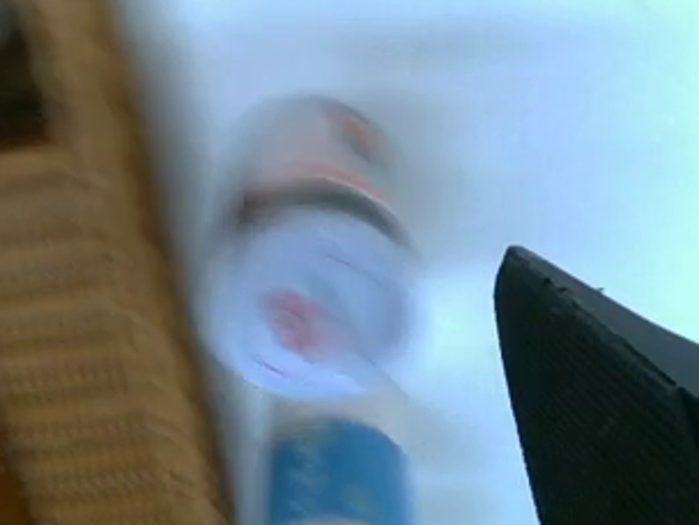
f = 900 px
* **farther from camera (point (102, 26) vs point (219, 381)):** point (219, 381)
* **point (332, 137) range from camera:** 31 centimetres
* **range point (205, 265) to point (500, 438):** 16 centimetres
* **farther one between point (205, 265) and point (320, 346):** point (205, 265)
